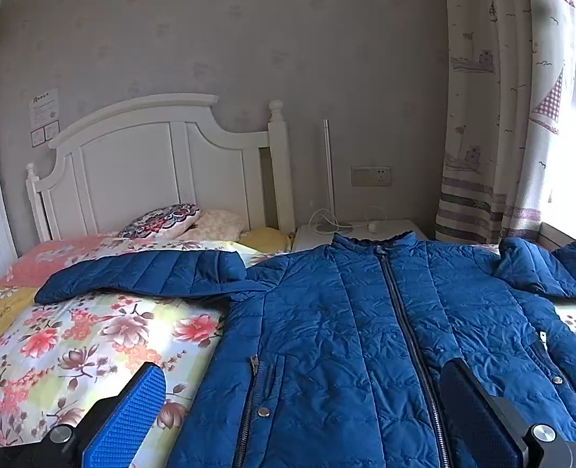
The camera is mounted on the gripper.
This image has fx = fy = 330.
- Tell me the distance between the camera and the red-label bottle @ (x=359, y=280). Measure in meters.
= not visible
- Locate the blue quilted jacket with one point.
= (x=344, y=347)
- Work out how far the surface at (x=168, y=54) is from the surface at (x=87, y=76). Measure in meters.
= 0.49
